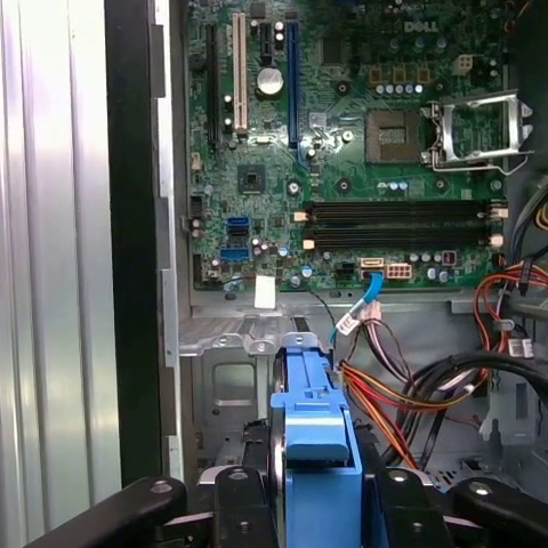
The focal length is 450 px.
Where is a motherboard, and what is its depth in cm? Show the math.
Position in the image: (320, 187)
Endpoints: (188, 145), (508, 145)
Size in pixels = 508 - 188 = 320 px
Real size ≈ 24.1 cm
Depth = focal length * real size / size in pixels = 450 * 24.1 / 320 = 33.9 cm
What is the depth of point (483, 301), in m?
0.355
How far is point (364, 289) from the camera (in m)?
0.361
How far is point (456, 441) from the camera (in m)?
0.372
